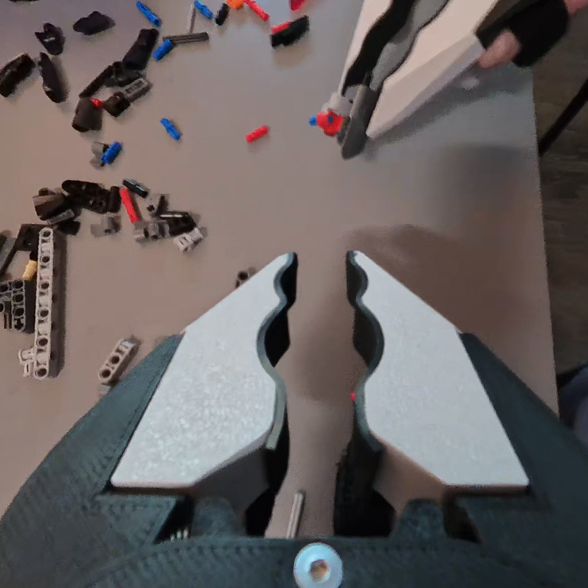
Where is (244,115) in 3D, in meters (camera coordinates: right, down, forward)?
(-0.031, -0.119, 0.266)

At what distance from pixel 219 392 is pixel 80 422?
0.083 feet

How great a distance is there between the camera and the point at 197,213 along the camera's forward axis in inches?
9.69

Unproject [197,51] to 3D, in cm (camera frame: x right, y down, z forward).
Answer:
(-6.7, -17.2, 28.5)

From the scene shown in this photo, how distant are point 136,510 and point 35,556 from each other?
0.51 inches

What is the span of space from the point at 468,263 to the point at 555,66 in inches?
69.27

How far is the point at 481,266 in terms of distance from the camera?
224 millimetres

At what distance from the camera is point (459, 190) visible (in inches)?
9.45

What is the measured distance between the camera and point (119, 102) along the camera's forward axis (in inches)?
10.46

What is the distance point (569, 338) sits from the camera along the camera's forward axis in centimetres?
113.5

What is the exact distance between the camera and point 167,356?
0.090 meters

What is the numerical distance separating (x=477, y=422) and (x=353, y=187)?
0.645 ft

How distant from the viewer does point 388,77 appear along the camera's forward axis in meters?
0.187

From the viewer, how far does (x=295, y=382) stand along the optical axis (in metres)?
0.211

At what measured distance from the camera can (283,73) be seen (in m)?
0.276

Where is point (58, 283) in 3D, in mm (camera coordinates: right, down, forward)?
(-133, -6, 237)
